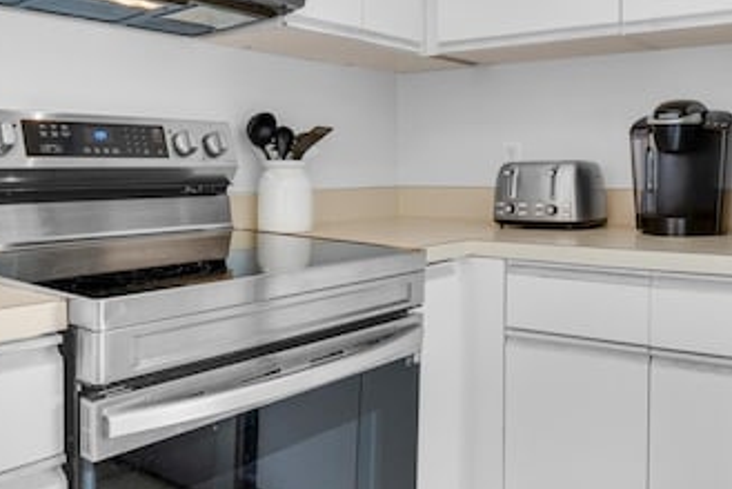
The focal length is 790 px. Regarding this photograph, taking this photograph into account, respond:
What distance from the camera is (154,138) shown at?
177 centimetres

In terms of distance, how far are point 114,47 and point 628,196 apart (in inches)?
56.6

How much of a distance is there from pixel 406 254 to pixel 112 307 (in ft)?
2.32

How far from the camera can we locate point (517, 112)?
2430 millimetres

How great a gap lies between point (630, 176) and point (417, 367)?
0.96 meters

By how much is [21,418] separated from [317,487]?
598 millimetres

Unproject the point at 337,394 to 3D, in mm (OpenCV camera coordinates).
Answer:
(-53, 271, 1471)

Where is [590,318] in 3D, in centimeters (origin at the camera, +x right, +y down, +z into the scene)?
(49, 16, 173)

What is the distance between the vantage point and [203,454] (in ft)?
3.98

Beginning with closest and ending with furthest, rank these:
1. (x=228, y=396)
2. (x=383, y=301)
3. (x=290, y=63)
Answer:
(x=228, y=396)
(x=383, y=301)
(x=290, y=63)

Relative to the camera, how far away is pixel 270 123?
2.08m

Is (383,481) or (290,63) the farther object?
(290,63)

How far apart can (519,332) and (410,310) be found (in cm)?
32

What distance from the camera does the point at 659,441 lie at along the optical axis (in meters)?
1.67

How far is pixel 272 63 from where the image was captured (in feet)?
7.14

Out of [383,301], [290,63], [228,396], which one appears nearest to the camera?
[228,396]

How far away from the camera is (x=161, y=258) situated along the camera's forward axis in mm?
1481

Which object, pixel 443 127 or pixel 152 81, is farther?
pixel 443 127

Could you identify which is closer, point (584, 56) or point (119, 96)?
point (119, 96)

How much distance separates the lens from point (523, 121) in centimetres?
242

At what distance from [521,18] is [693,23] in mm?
433

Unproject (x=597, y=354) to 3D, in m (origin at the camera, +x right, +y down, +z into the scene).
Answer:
(0.50, 0.23, 1.73)

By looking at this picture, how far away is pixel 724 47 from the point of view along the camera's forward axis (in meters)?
2.08
